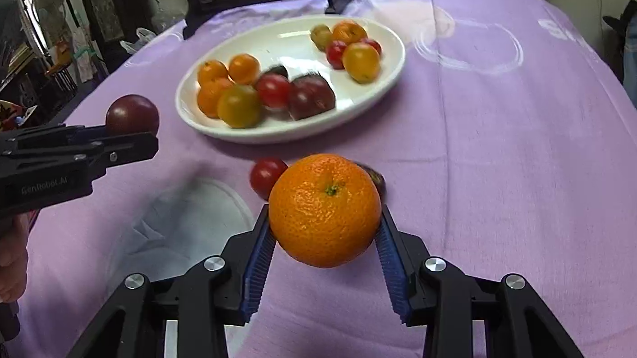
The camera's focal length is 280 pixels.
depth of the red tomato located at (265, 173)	7 in
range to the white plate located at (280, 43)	15 in
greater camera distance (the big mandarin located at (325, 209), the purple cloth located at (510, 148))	the purple cloth
